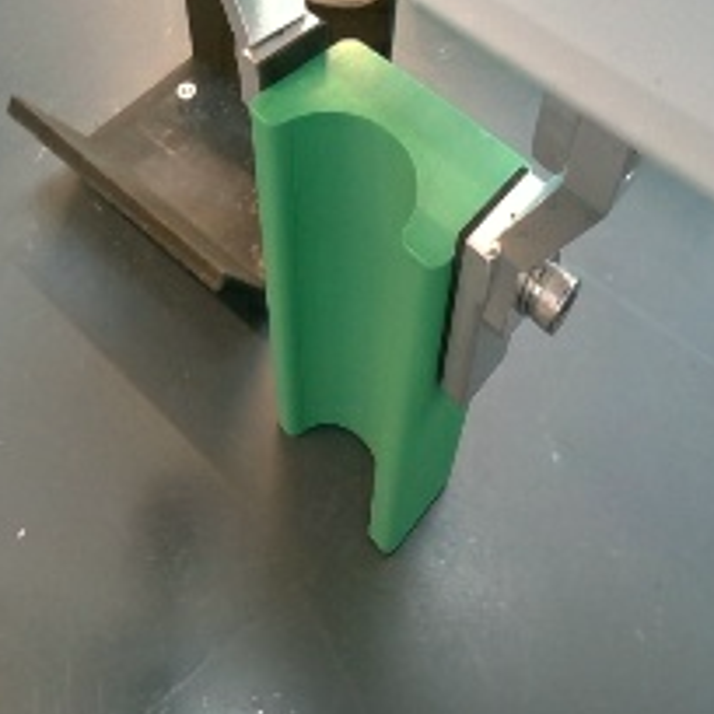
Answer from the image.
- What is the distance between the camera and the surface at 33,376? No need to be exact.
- about 21cm
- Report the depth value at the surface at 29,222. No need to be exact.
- about 24cm
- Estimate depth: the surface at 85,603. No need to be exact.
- about 17cm
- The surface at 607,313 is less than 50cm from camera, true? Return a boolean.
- true
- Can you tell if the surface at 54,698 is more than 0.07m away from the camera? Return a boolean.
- true
